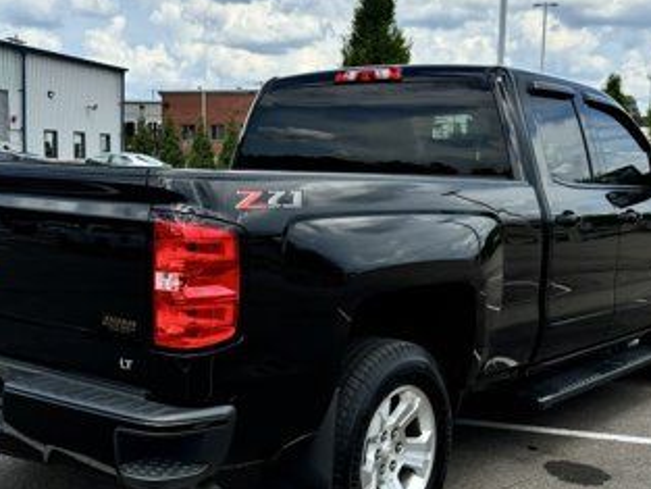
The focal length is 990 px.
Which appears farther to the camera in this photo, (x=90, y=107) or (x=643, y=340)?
(x=90, y=107)

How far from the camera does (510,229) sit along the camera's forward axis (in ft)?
14.2

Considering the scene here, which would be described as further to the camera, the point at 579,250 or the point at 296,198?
the point at 579,250

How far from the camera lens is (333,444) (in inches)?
133

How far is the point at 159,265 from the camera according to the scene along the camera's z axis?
116 inches

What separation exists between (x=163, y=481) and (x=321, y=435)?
0.69m

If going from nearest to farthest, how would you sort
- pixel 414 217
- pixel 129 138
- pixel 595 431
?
pixel 414 217 < pixel 595 431 < pixel 129 138

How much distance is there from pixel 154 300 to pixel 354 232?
827mm

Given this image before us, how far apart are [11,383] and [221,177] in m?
0.99

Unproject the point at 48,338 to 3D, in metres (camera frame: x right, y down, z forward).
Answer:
(-0.94, 0.32, 3.29)

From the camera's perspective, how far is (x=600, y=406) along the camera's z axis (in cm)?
625

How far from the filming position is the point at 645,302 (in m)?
5.90

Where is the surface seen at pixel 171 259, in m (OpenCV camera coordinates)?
(-0.46, 0.04, 2.93)

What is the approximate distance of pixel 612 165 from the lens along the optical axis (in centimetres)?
561

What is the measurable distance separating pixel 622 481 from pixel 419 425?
56.9 inches

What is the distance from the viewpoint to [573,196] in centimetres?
494

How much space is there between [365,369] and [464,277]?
2.30 feet

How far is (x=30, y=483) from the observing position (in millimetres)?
4463

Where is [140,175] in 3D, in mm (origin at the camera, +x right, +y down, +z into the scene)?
(-571, -211, 3034)

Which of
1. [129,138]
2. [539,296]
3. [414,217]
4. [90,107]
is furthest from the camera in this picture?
[129,138]

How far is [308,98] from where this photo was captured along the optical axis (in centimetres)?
516

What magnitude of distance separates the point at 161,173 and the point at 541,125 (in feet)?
8.17

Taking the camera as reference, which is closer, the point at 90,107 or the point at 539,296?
the point at 539,296
